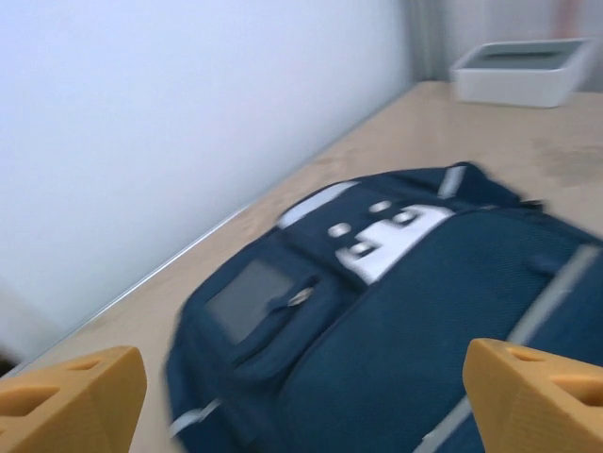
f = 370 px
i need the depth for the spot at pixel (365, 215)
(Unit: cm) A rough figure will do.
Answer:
39 cm.
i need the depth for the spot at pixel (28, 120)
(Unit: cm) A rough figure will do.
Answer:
48 cm.
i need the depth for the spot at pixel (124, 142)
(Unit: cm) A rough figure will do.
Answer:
56 cm.
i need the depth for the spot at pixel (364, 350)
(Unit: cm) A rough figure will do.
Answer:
26 cm.
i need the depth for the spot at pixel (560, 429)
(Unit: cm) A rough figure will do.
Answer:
6 cm.
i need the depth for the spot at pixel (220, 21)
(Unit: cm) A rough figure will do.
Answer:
57 cm.
